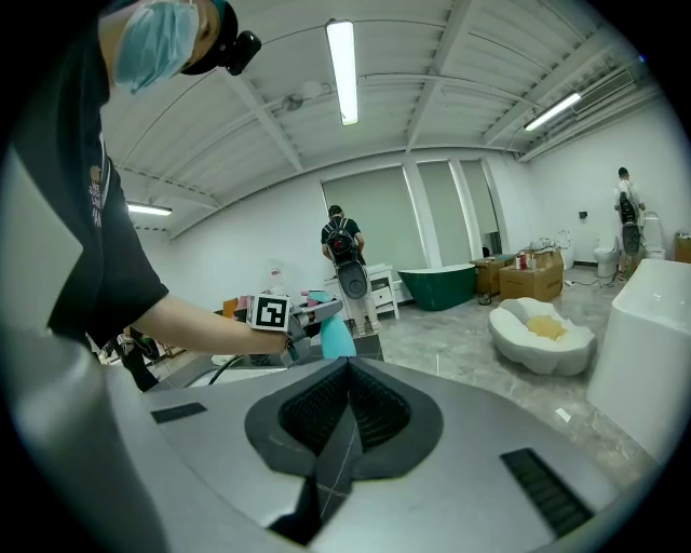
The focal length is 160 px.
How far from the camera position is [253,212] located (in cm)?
278.3

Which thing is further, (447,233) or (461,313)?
(447,233)

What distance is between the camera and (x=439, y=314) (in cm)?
209.2

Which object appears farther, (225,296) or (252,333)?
(225,296)

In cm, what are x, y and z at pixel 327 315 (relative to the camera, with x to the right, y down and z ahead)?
(-4.4, 9.1, 36.2)

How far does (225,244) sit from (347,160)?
2925mm

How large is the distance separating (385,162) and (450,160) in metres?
1.353

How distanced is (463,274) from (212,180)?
4349mm

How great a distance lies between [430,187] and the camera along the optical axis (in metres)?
2.657

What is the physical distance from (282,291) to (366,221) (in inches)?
73.63

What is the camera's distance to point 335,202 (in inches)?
109.81

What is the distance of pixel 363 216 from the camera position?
2800 millimetres

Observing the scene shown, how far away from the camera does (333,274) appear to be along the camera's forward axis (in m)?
2.831

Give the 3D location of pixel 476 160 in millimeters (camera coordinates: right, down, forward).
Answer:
(2776, -2482, 2504)

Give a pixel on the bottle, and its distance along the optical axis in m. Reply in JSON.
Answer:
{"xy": [334, 338], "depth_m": 0.362}

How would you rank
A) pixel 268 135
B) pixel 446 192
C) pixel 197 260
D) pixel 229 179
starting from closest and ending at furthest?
pixel 268 135 < pixel 229 179 < pixel 446 192 < pixel 197 260

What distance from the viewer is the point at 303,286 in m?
2.878

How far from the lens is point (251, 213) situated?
109.77 inches
